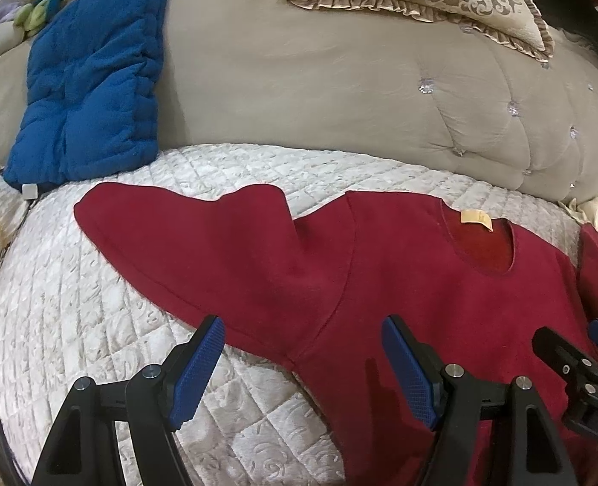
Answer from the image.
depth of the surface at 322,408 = 13.2 centimetres
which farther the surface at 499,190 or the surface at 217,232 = the surface at 499,190
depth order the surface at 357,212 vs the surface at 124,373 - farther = the surface at 357,212
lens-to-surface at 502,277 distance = 21.0 centimetres
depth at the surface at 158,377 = 6.9 centimetres
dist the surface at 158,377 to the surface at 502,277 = 29.2 centimetres
